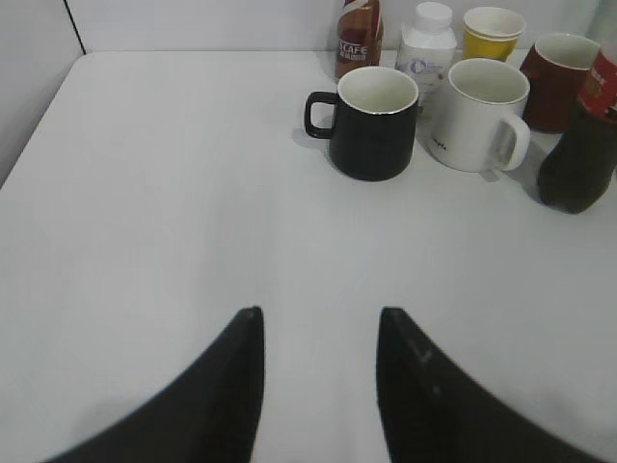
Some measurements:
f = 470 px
### Which of the surface at x=371, y=159 or the yellow paper cup located at x=492, y=32 is the shorter distance from the camera?
the surface at x=371, y=159

### Which of the surface at x=129, y=136 or the surface at x=113, y=432 is the shorter distance from the camera?
the surface at x=113, y=432

### Which of the surface at x=544, y=39 or the surface at x=613, y=155 is the shorter distance from the camera?
the surface at x=613, y=155

### Which of the surface at x=563, y=29 or the surface at x=33, y=340 is the shorter distance from the camera?
the surface at x=33, y=340

### Between the yellow paper cup located at x=492, y=32 and the surface at x=613, y=155, what's the distance?
around 250 mm

### how far between the surface at x=563, y=29 and the surface at x=113, y=432
around 794 mm

